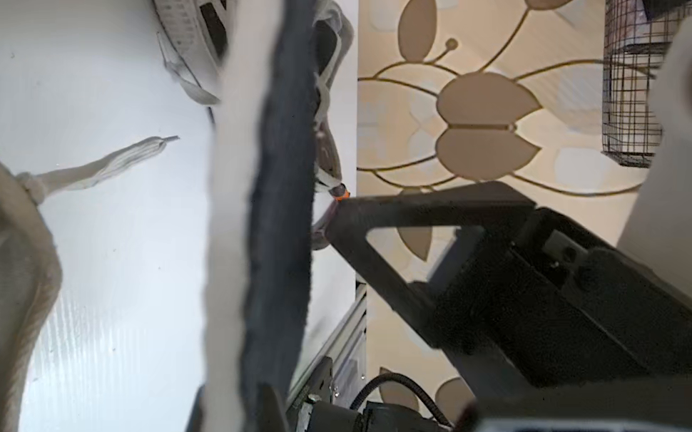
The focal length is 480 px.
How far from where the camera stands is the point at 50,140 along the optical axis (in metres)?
0.201

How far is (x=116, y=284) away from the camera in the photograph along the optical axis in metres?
0.260

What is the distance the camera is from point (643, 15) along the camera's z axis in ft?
1.931

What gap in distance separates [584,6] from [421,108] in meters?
0.238

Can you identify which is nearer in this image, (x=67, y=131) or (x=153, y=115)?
(x=67, y=131)

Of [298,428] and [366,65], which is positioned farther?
[366,65]

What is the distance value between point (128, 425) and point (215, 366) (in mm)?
259

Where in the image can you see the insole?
[270,126]

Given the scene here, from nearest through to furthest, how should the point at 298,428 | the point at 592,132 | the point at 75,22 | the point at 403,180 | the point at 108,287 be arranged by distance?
the point at 75,22 → the point at 108,287 → the point at 298,428 → the point at 592,132 → the point at 403,180

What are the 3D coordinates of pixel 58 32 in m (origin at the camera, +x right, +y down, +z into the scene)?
(-0.137, -0.081, 0.197)

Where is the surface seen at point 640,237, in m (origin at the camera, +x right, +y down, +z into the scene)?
(0.097, 0.004, 0.193)

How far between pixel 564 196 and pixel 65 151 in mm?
692

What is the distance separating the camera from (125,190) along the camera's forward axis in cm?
25.8

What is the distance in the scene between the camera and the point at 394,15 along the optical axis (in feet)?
2.478

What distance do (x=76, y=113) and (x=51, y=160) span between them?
0.086ft

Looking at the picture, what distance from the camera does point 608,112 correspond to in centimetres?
68.9

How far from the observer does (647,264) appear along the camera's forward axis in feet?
0.626

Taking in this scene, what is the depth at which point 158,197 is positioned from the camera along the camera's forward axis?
11.34 inches
